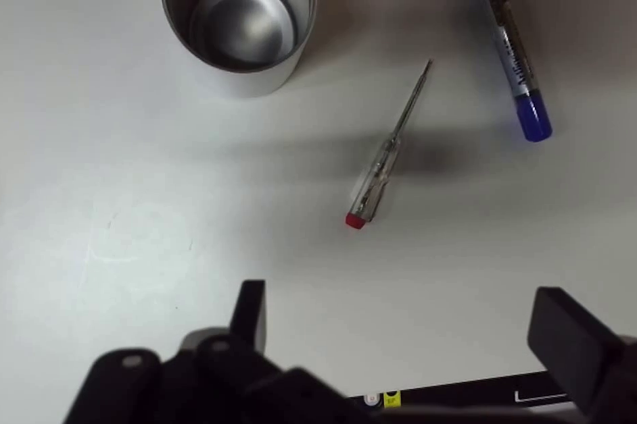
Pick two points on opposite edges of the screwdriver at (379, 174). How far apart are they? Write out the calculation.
Actual size ≈ 12.2 cm
Opposite edges: (354, 227), (423, 85)
Apparent size = √((423 − 354)² + (227 − 85)²) = 158 px
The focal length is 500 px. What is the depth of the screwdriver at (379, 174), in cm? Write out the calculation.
Depth = focal length × actual size / apparent size = 500 × 12.2 / 158 = 38.6 cm
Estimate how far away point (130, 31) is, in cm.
35.5
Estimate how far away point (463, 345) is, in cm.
41.9
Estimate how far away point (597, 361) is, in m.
0.125
